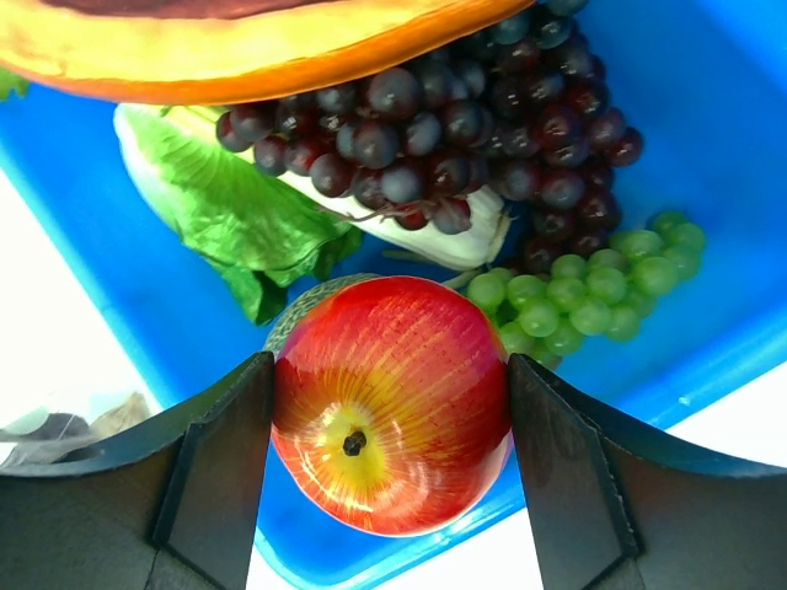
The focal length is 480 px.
the blue tray or the red-and-yellow apple farther away	The blue tray
the blue tray at (x=697, y=66) to the red-and-yellow apple at (x=391, y=420) straight line	17.1 cm
true width of the red-and-yellow apple	6.3 cm
